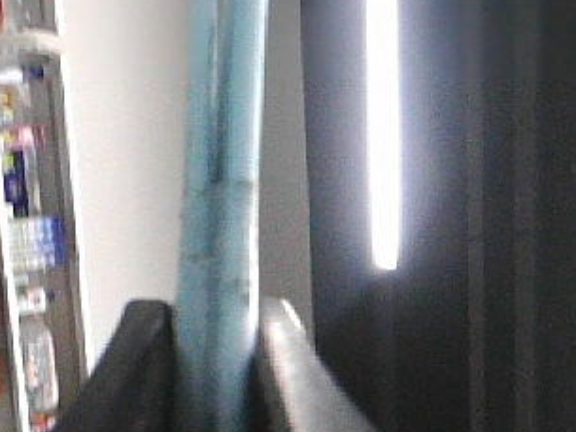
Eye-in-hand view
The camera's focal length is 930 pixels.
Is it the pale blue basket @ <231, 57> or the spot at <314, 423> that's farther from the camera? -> The more distant is the pale blue basket @ <231, 57>.
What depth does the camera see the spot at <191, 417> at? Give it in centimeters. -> The depth is 11.2 centimeters.
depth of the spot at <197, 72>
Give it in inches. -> Close to 4.5 inches.
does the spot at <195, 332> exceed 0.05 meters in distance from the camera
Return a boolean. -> true
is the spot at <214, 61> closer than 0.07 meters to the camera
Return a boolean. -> false
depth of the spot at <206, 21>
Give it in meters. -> The spot at <206, 21> sits about 0.113 meters away.
